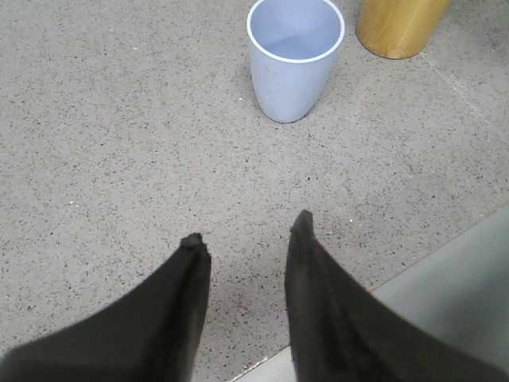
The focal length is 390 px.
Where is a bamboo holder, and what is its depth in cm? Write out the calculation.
Position in the image: (394, 28)
Edges: (356, 29), (434, 29)
Size in pixels = 434 - 356 = 78 px
Physical size ≈ 8.0 cm
Depth = focal length × physical size / size in pixels = 390 × 8.0 / 78 = 40.0 cm
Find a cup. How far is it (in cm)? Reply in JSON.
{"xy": [296, 35], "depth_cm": 36.3}
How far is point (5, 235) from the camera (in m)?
0.344
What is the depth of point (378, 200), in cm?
36.1
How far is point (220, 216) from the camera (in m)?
0.353
